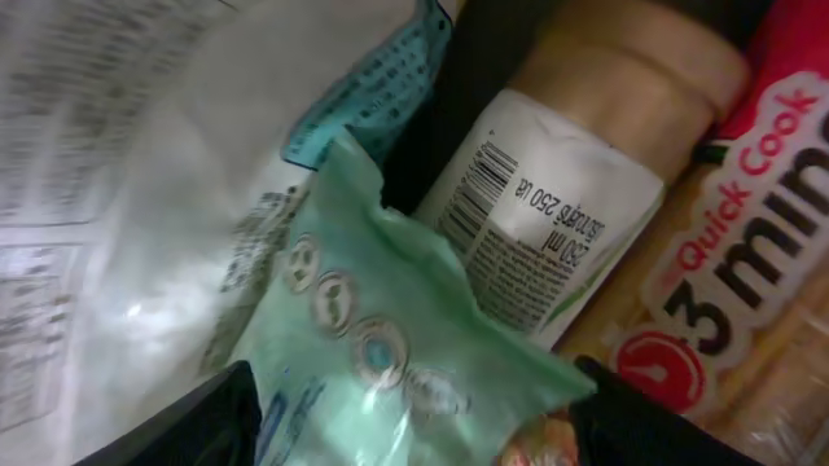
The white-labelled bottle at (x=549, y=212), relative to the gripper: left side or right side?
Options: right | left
right
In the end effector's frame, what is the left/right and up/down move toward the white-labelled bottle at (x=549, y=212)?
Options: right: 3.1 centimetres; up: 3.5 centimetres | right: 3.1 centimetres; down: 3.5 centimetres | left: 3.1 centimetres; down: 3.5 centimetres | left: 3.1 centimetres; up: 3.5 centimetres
right: 3.1 centimetres; up: 3.5 centimetres
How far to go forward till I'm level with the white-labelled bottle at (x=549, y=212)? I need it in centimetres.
1.6 centimetres.
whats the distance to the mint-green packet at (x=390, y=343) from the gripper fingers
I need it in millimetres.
12 millimetres.
